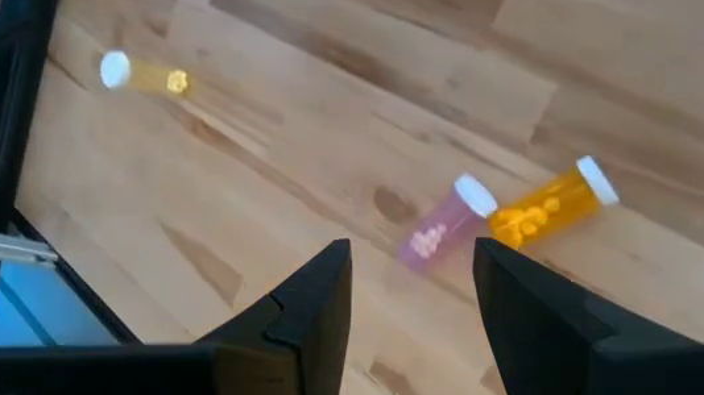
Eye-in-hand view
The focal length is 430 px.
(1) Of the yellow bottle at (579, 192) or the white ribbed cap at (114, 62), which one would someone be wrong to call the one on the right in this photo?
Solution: The white ribbed cap.
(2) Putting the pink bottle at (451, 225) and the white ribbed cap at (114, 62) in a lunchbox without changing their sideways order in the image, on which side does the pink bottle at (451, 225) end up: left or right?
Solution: Right.
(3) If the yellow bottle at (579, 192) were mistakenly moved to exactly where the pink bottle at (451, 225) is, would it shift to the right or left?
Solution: Left.
